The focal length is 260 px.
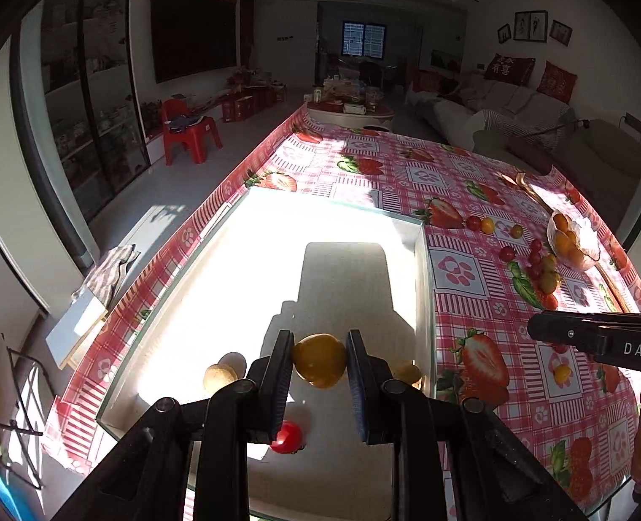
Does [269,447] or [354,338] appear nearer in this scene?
[354,338]

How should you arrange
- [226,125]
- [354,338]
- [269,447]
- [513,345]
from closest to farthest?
[354,338]
[269,447]
[513,345]
[226,125]

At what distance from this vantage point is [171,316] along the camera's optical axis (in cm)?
18.5

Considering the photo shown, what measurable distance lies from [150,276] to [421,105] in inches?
133.47

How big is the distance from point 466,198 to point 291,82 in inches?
197.07

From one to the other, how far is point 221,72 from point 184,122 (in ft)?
5.634

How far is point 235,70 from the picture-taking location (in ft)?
9.542

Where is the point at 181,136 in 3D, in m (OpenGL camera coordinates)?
(-1.042, 0.948, -1.609)

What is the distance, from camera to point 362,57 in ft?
14.233

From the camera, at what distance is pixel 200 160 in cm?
173.2

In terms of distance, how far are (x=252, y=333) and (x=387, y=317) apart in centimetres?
11.4

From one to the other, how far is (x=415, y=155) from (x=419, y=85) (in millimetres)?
3512

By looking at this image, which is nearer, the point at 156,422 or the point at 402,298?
the point at 156,422

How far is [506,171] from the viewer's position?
0.545 m

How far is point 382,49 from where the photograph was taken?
404.4cm

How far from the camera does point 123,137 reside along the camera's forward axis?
129.2 centimetres

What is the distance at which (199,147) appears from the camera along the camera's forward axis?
1.693 meters

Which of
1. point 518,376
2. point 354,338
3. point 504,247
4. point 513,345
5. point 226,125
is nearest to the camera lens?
point 354,338

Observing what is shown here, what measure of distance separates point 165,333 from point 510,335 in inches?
12.54

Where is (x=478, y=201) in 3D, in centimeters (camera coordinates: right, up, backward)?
(27.8, 10.7, -39.2)

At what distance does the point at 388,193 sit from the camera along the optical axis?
0.378 metres

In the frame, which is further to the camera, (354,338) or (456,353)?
(456,353)

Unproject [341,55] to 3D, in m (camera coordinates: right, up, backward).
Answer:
(0.470, 4.553, -4.431)
